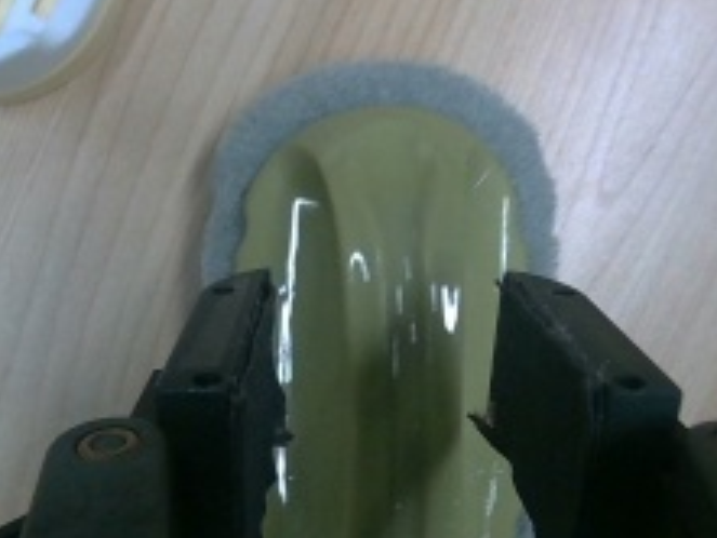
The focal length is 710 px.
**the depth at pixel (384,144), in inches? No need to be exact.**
5 in.

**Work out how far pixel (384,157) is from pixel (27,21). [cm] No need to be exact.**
9 cm.

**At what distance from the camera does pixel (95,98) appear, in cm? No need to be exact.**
17 cm.

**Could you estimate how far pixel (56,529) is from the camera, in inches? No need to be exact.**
2 in.

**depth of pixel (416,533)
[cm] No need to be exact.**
14 cm.

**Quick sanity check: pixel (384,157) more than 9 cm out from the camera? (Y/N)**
Y.

